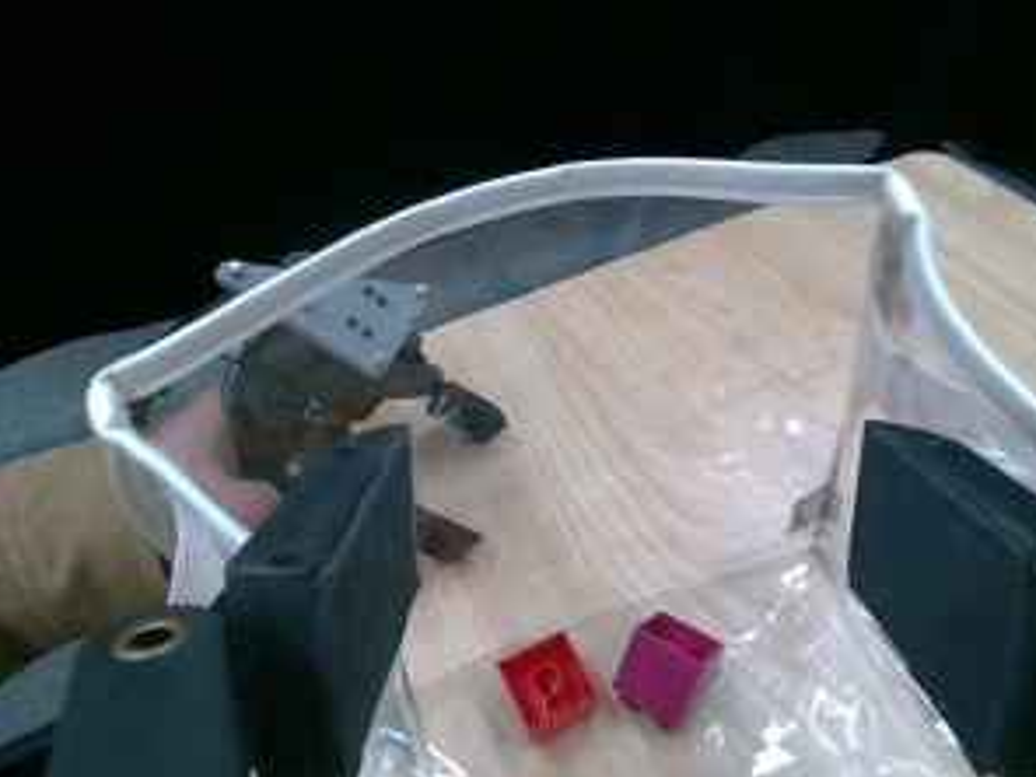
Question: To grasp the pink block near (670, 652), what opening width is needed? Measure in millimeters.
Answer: 28 millimeters

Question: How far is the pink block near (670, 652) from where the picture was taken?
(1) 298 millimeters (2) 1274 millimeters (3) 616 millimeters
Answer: (1)

